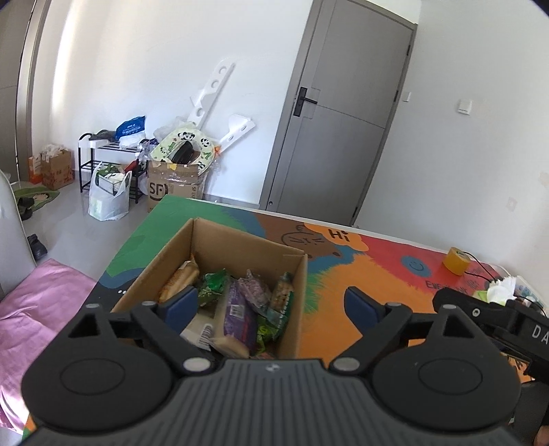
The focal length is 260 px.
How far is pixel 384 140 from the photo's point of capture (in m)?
1.841

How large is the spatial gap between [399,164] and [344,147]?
47.4cm

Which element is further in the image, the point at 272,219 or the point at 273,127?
the point at 273,127

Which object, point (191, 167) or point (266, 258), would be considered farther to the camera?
point (191, 167)

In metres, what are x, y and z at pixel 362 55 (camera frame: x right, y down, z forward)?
(0.683, -1.315, 1.510)

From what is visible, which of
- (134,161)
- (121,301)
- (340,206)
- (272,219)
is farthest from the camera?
(340,206)

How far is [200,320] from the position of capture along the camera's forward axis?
0.266 meters

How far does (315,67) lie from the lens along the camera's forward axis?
1568 mm

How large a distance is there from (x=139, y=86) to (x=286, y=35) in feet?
3.840

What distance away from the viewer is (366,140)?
1.859 m

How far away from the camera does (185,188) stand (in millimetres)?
1668

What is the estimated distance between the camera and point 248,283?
0.944 ft

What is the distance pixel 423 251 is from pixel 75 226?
1.972 meters

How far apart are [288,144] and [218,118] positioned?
1.847 feet

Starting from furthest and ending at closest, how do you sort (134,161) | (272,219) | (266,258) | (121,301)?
(134,161)
(272,219)
(266,258)
(121,301)

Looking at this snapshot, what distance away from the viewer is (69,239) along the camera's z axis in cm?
128.4

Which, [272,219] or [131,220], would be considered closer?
[272,219]

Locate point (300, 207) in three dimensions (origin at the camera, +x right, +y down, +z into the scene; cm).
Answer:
(23.9, -18.9, 214.1)

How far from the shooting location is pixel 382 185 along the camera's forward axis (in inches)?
71.51

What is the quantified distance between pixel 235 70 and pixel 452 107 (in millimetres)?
1453

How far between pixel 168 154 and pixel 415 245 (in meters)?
1.502

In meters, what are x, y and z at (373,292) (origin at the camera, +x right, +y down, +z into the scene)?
(0.188, 0.116, 0.439)

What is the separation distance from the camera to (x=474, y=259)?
0.712 metres
